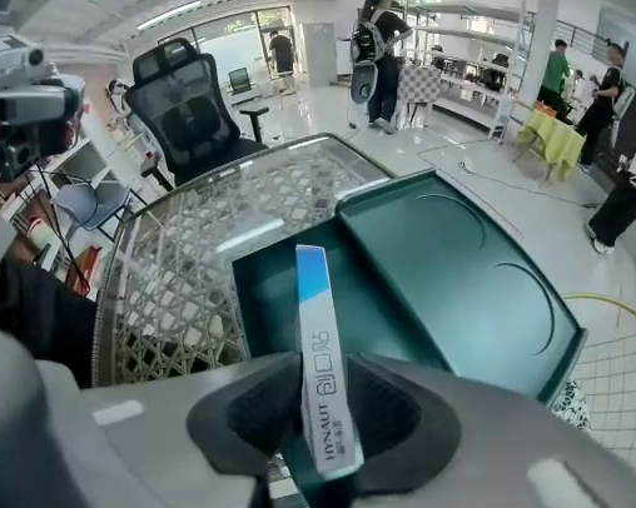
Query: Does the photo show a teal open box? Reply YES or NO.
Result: YES.
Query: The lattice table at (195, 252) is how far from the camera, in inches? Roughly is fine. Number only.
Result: 12
